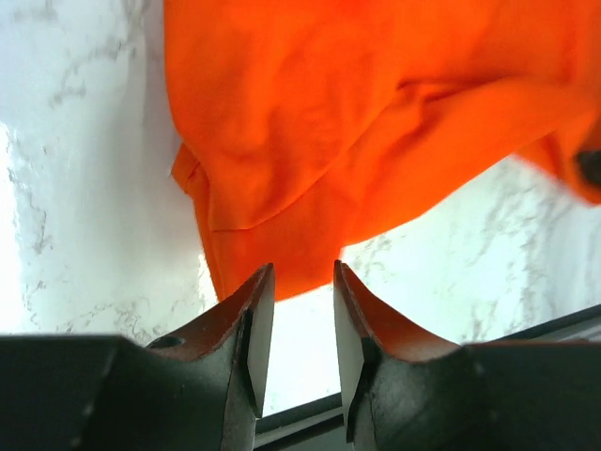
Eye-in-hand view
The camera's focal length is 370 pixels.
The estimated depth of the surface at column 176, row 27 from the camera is 17.9 cm.
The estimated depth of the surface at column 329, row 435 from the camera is 31.1 cm.
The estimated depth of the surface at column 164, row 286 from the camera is 21.2 cm.
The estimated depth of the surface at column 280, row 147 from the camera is 21.1 cm.
